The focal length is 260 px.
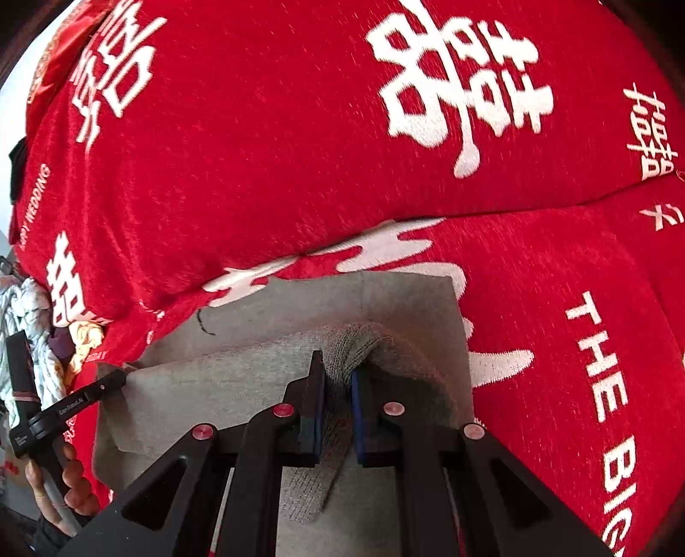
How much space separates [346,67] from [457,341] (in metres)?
0.23

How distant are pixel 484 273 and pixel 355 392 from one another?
0.17 metres

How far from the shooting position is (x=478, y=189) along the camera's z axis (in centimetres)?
21.8

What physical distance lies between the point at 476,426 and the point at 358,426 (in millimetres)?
37

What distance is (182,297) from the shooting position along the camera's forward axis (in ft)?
1.31

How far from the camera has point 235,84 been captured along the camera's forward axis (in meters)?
0.18

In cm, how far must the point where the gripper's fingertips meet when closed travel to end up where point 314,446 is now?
6.5

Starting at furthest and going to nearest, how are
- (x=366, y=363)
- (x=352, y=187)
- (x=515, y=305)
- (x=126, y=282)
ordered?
(x=126, y=282) > (x=352, y=187) > (x=515, y=305) > (x=366, y=363)

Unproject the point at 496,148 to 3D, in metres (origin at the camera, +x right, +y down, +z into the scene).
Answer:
(0.148, -0.132, 0.183)

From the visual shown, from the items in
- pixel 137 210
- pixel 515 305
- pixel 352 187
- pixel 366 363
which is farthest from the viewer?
pixel 137 210

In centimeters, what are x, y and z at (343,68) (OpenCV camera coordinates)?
(0.6, -19.1, 16.4)

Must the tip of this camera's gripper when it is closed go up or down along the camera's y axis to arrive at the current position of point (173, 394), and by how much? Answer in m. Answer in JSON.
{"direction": "down", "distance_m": 0.054}

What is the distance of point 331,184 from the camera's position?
222 millimetres

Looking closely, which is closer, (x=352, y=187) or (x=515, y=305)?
(x=515, y=305)

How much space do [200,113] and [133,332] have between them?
491mm

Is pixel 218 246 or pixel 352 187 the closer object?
pixel 352 187

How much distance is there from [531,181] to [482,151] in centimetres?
6.8

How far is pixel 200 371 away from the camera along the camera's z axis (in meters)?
0.19

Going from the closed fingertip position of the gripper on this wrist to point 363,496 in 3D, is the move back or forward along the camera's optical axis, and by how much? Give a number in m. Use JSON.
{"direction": "back", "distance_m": 0.029}

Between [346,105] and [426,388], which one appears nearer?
[426,388]

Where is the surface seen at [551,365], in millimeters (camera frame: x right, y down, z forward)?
(147, 50, 130)

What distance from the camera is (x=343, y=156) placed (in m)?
0.20

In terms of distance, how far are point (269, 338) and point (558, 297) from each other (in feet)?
0.86

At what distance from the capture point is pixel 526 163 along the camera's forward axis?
0.18 meters

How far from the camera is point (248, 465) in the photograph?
0.174ft

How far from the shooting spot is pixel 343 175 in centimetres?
21.6

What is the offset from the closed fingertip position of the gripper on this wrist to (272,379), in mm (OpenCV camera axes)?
(-44, 22, 39)
